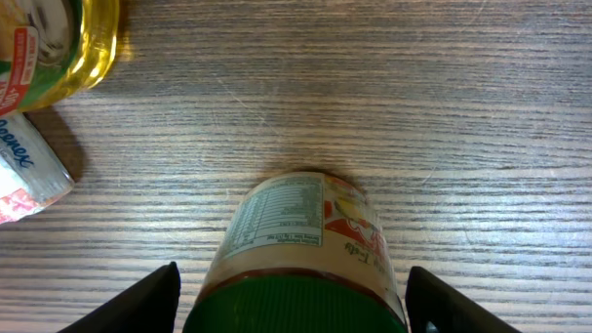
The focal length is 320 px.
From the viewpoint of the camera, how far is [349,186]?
13.2cm

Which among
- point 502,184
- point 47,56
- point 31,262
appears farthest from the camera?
point 31,262

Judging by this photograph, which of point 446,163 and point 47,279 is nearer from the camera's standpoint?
point 446,163

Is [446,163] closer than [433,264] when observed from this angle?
Yes

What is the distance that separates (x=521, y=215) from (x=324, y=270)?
4.19 inches

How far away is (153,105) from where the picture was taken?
0.129 metres

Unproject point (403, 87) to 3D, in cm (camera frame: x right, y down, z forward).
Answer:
(4.0, -2.9, 11.8)

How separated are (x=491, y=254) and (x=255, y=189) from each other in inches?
4.45

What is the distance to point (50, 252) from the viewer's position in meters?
0.171

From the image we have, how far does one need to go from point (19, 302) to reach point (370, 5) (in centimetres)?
25.4

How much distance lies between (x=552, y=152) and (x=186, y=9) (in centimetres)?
14.9

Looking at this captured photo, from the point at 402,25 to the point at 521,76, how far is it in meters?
0.047

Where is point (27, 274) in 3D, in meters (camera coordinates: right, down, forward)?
(-0.155, 0.063, 0.180)

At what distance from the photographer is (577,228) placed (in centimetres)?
13.7

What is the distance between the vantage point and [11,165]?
0.404ft

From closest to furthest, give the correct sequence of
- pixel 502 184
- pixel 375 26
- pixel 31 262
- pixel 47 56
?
pixel 47 56 < pixel 375 26 < pixel 502 184 < pixel 31 262

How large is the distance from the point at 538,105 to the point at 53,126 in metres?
0.198

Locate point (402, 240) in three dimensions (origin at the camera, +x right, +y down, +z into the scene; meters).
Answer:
(0.050, 0.035, 0.148)

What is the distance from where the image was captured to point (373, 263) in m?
0.092

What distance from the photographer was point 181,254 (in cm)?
16.3

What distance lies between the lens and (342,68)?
117mm

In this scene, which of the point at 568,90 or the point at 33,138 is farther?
the point at 33,138

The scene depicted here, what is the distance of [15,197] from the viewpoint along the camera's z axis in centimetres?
12.6
